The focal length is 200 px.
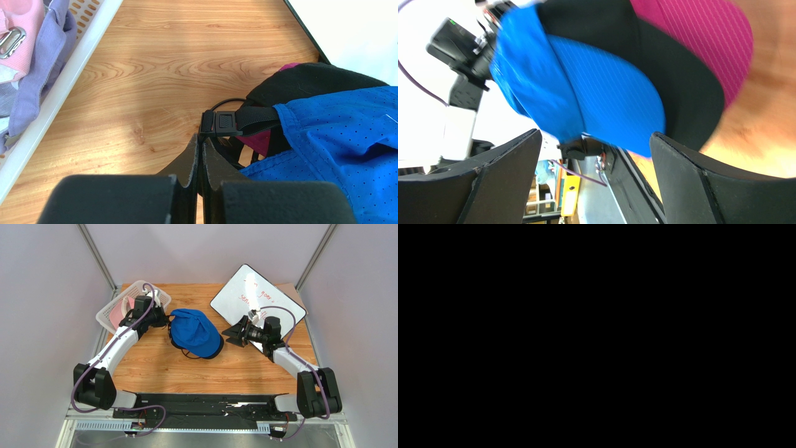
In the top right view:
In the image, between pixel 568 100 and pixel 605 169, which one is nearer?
pixel 568 100

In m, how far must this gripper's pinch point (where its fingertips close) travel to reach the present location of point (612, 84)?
0.060

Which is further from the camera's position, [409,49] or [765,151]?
[409,49]

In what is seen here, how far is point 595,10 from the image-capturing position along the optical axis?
19.6 cm

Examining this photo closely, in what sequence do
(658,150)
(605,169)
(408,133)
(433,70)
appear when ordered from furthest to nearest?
(408,133)
(433,70)
(605,169)
(658,150)

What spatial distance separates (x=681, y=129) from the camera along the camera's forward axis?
0.185 meters

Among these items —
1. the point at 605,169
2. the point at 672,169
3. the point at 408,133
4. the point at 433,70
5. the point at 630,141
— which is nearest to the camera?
the point at 672,169

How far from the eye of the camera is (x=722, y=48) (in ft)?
0.578

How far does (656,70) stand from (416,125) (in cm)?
96.3

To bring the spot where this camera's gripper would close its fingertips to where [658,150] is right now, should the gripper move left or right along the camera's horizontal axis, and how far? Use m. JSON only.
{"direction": "right", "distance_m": 0.041}

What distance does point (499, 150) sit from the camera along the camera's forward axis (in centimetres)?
9.9

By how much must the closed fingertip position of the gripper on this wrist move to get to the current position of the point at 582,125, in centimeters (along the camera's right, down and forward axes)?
(-1.2, -0.2, 6.2)

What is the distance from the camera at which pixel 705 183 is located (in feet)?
0.232

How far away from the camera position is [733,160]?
244mm

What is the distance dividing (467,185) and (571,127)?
0.482ft

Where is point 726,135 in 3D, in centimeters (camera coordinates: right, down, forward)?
(16.9, 3.1, 25.4)

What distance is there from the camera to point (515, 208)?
104mm

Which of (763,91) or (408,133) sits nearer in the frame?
(763,91)

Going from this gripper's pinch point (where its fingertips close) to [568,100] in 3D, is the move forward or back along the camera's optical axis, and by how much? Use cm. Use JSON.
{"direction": "forward", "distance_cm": 4.8}

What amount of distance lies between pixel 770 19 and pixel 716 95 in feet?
0.403

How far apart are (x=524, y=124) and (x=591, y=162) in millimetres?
349

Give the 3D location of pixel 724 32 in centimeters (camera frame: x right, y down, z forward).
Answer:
(11.4, -6.9, 17.4)

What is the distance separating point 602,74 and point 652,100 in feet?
0.171

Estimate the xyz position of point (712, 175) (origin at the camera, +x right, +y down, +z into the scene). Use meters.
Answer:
(0.040, 0.022, 0.067)

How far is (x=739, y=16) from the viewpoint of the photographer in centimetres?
17.3

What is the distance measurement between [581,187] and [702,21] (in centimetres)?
91.5

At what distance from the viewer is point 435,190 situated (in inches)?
2.11
